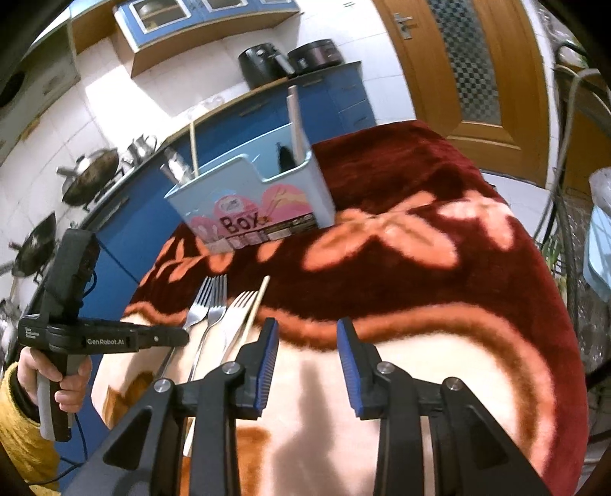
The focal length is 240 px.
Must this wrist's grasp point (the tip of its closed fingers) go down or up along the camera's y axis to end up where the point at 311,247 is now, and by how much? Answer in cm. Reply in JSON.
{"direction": "up", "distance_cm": 5.5}

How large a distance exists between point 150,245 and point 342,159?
67.4 cm

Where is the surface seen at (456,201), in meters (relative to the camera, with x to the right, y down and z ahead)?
(0.152, -0.064, 0.197)

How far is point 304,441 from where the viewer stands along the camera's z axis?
11.4 centimetres

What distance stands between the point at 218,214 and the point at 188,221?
0.056m

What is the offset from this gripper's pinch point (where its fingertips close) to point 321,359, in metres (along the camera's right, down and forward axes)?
(0.010, 0.028, 0.020)

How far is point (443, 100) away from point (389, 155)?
1.185m

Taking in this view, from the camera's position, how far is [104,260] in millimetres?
555

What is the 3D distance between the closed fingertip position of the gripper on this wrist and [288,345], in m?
0.048

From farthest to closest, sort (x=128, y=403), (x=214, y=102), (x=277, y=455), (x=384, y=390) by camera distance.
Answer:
(x=214, y=102) → (x=128, y=403) → (x=277, y=455) → (x=384, y=390)

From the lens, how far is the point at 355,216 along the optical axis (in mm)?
271

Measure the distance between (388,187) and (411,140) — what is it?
128 mm

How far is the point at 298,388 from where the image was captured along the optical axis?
0.141 meters

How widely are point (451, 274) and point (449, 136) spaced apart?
4.663 ft

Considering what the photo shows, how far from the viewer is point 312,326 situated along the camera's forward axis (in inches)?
6.76

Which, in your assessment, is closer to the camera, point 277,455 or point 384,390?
point 384,390

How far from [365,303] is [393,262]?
0.044 metres

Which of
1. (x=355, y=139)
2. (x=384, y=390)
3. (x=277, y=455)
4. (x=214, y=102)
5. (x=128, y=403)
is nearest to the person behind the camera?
(x=384, y=390)

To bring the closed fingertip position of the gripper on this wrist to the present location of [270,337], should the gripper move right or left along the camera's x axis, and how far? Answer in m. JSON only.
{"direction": "left", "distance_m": 0.017}

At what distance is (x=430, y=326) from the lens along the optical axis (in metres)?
0.133

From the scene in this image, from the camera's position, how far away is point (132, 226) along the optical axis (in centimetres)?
60.6

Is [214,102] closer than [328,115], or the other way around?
[214,102]

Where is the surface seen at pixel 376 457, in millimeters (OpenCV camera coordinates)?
(39, 106, 92)

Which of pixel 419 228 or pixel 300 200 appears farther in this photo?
pixel 300 200

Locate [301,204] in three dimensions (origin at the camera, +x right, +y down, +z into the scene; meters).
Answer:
(-0.005, -0.064, 0.243)

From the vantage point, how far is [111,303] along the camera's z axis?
0.598 m

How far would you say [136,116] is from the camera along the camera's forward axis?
0.783 meters
